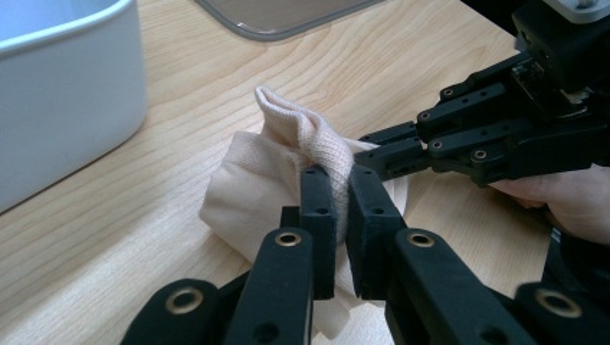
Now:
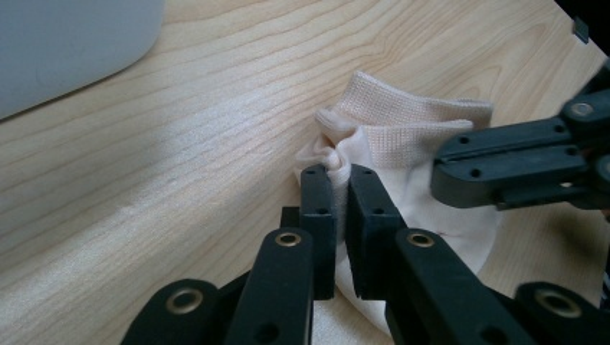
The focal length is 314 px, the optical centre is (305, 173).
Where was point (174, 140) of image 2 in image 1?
[160, 186]
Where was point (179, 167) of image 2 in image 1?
[164, 204]
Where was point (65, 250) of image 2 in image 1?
[89, 267]
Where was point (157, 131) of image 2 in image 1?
[148, 181]
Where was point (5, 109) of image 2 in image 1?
[48, 180]
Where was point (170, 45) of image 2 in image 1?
[155, 120]
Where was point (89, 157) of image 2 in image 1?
[102, 205]
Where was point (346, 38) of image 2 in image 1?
[293, 91]
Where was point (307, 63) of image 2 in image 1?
[261, 116]
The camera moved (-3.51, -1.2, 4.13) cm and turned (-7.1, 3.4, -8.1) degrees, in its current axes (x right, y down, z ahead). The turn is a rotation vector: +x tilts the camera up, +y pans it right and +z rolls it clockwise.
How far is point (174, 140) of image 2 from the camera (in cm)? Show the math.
Same point in image 1: (160, 186)
Lens distortion: small
With the camera's turn undone = (160, 186) rotated by (7.1, -3.4, 8.1) degrees = (138, 124)
Disparity in x = 138 - 174 = -36 px
Pixels from centre = 138 - 305 = -167 px
Depth = (focal length · move right - pixels from centre · move ahead) / disparity = (314 · (-3.51) - (-167) · 4.13) / (-36) = (-1102.14 - (-689.71)) / (-36) = -412.43 / (-36) = 11.5 cm
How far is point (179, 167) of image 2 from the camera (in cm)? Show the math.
Same point in image 1: (164, 204)
Lens distortion: small
With the camera's turn undone = (164, 204) rotated by (7.1, -3.4, 8.1) degrees = (141, 143)
Disparity in x = 141 - 179 = -38 px
Pixels from centre = 141 - 305 = -164 px
Depth = (focal length · move right - pixels from centre · move ahead) / disparity = (314 · (-3.51) - (-164) · 4.13) / (-38) = (-1102.14 - (-677.32)) / (-38) = -424.82 / (-38) = 11.2 cm
